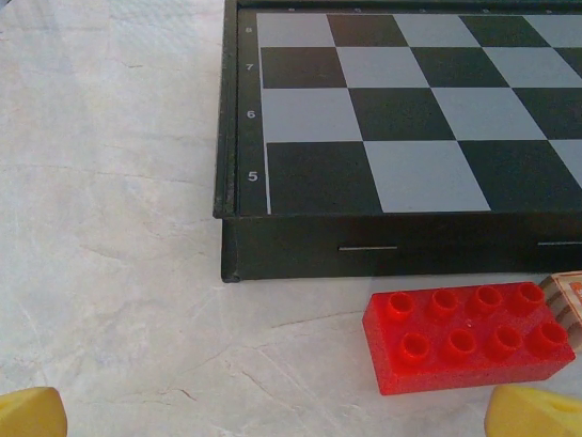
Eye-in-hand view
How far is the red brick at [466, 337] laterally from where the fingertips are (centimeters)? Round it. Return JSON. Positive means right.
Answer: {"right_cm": 6}
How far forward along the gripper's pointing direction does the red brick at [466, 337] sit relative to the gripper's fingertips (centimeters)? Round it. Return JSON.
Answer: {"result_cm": 4}
